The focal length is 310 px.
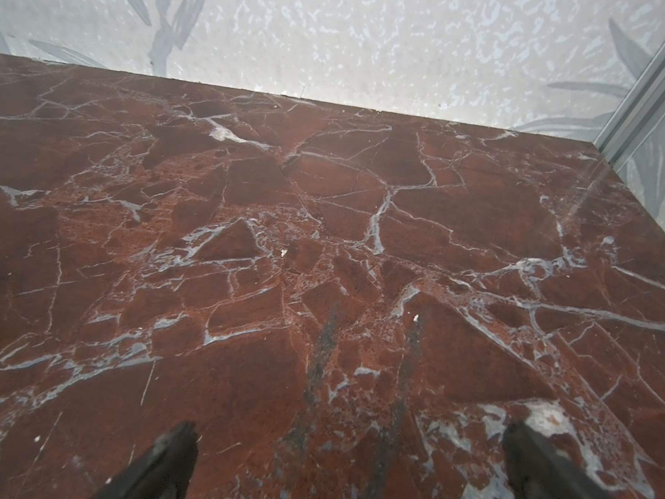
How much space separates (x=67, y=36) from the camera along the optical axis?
41.7cm

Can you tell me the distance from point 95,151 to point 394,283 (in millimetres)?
285

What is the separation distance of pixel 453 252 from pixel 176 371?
0.665ft

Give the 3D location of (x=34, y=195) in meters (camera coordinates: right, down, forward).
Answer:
(-0.227, -0.038, 0.249)

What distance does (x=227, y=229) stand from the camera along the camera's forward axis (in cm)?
24.1

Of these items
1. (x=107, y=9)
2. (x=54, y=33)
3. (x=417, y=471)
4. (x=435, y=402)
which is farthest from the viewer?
(x=54, y=33)

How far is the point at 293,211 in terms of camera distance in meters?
0.260

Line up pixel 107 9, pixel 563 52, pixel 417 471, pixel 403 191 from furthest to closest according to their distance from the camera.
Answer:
pixel 107 9, pixel 563 52, pixel 403 191, pixel 417 471

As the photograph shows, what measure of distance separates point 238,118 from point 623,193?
1.378 feet

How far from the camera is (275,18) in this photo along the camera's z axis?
14.74 inches

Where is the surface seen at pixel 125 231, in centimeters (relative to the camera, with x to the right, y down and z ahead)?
(-14.9, -1.2, 23.2)

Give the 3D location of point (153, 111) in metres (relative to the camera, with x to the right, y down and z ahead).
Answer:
(-0.190, -0.137, 0.344)

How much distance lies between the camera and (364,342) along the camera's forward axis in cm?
18.7

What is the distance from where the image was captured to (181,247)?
0.741ft

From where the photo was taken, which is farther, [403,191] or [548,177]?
[548,177]

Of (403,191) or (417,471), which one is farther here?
(403,191)

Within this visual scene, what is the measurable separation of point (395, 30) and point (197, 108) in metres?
0.242

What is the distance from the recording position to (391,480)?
142 mm

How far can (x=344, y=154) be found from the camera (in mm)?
320

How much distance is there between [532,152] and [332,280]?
0.990 feet

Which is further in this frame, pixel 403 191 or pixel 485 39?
pixel 485 39

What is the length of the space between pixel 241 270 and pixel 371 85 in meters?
0.307

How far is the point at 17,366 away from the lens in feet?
0.545
